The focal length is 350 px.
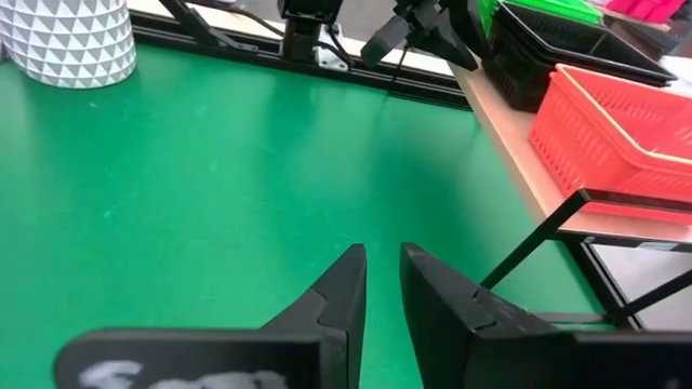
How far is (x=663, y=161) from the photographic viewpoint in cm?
20.6

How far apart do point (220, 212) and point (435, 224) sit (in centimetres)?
24.0

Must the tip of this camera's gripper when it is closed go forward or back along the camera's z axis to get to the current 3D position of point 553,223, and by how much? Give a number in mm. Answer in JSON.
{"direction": "forward", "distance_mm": 124}

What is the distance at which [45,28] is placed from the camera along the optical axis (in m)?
0.364

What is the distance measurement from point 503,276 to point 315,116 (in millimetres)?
336

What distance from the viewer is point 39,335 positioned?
24.0 centimetres

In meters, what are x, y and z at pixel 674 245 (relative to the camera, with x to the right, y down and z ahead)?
(0.245, 0.036, 0.261)

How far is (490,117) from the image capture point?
322mm

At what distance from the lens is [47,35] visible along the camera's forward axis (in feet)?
1.207

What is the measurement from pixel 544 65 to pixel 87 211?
424mm

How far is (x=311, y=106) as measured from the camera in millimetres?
520

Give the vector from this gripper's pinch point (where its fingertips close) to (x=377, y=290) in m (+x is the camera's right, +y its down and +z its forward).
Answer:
(0.017, 0.069, 0.224)

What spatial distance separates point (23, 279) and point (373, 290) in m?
0.278

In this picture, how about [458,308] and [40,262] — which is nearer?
[458,308]

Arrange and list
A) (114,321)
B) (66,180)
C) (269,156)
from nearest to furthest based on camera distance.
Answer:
(114,321) → (66,180) → (269,156)

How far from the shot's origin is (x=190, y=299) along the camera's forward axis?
0.928 feet

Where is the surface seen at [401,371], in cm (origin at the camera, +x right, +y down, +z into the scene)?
(4.3, 14.1, 28.5)

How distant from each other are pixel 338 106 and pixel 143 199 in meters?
0.308

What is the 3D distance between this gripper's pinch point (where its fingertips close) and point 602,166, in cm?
19.9

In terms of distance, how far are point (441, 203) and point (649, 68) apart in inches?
9.45

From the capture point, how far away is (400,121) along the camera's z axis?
0.554 m

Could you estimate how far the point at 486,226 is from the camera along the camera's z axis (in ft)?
1.425

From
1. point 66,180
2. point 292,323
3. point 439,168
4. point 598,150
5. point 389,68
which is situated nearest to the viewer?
point 292,323

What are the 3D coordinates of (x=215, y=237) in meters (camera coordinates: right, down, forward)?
(-0.124, 0.037, 0.328)

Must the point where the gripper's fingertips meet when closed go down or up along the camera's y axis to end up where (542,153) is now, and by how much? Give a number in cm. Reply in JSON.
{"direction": "up", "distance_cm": 5.5}

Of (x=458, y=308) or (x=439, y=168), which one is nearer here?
(x=458, y=308)

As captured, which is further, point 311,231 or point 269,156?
point 269,156
